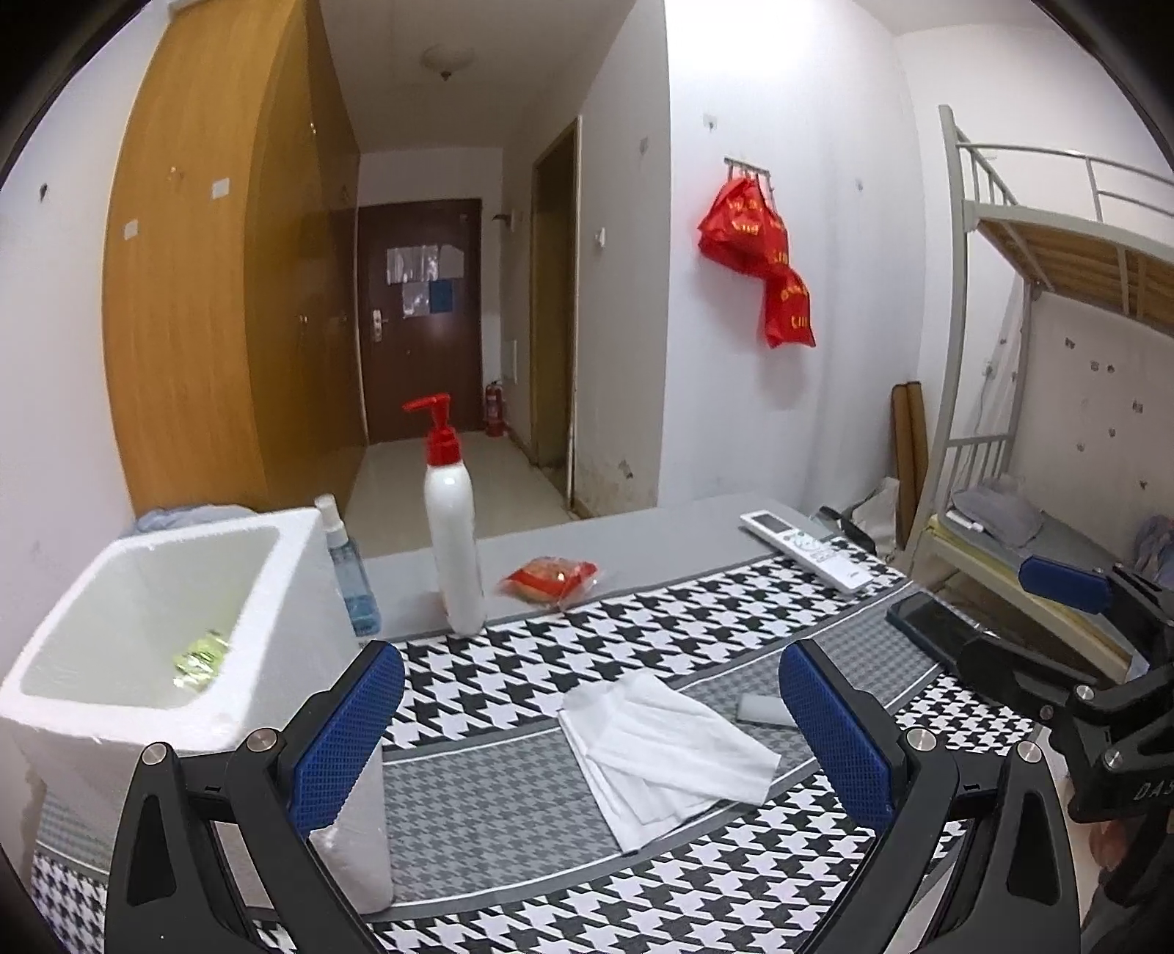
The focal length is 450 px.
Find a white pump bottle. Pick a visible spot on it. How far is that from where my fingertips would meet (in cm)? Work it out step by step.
Where the fingertips would meet: at (589, 628), depth ≈ 13.1 cm
White pump bottle: at (446, 481), depth ≈ 32.5 cm
Ahead = object depth − fingertip depth = 32.5 − 13.1 = 19.4 cm
Right of the fingertips ≈ -10.7 cm
Down from the fingertips ≈ -5.6 cm
Straight-line distance = √(ahead² + right² + down²) = √(19.4² + (-10.7)² + (-5.6)²) = 22.9 cm
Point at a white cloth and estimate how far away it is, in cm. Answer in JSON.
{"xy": [658, 756], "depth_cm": 25.1}
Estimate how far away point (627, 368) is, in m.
1.589
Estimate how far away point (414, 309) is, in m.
3.198
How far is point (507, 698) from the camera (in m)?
0.309
